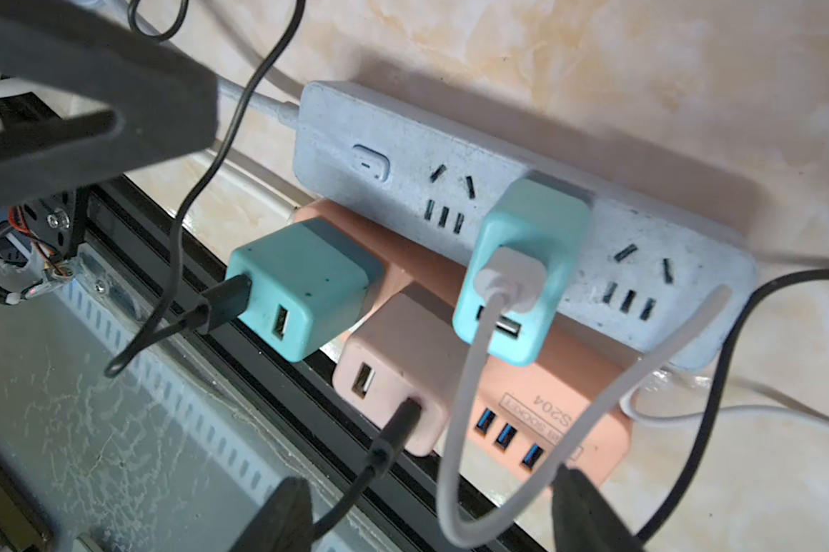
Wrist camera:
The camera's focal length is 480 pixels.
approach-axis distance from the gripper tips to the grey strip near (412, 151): 0.115 meters
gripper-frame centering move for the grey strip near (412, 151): left: 0.008 meters, up: 0.032 meters
